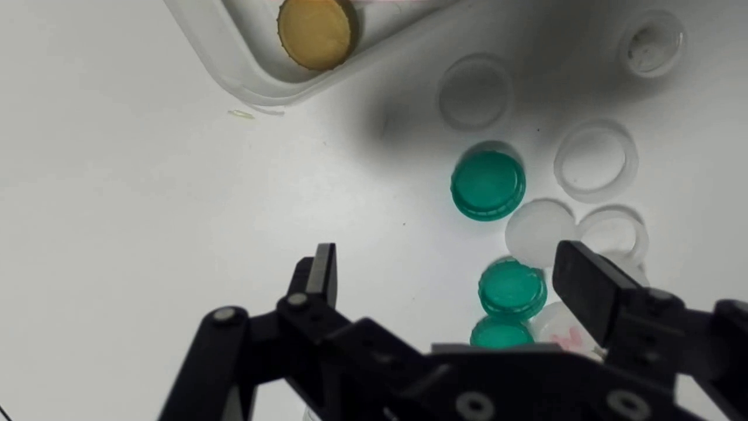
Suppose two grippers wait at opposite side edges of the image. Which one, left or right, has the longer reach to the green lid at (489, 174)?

left

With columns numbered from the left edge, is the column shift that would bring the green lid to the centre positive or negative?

negative

